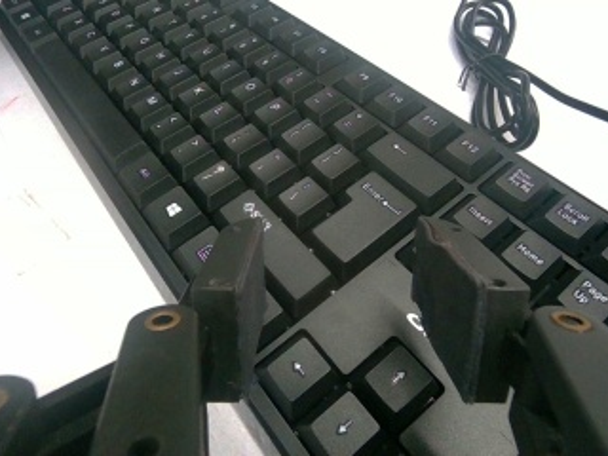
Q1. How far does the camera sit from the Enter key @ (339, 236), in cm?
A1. 13.5 cm

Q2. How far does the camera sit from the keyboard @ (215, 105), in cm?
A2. 17.8 cm

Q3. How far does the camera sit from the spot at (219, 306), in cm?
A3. 7.3 cm

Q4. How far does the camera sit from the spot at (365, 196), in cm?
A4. 14.3 cm

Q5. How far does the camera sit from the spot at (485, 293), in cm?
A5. 6.9 cm

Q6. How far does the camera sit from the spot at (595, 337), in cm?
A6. 6.2 cm

